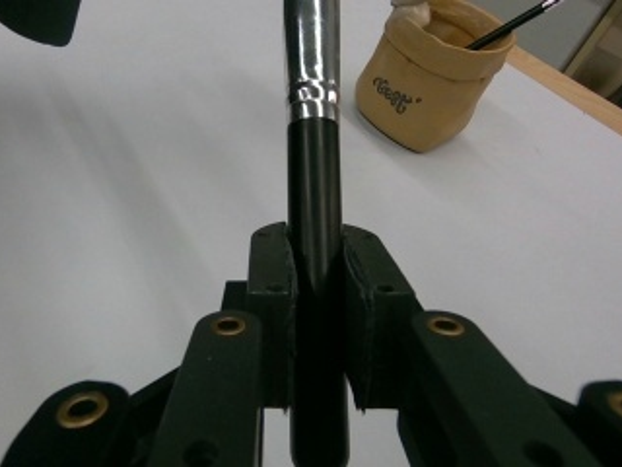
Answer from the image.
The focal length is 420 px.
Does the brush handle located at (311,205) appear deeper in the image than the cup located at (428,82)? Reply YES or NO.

NO

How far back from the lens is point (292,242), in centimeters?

8.5

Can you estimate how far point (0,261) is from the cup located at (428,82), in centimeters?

25.8

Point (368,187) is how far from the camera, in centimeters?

27.5

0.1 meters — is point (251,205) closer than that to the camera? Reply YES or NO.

NO

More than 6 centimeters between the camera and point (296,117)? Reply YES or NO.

YES

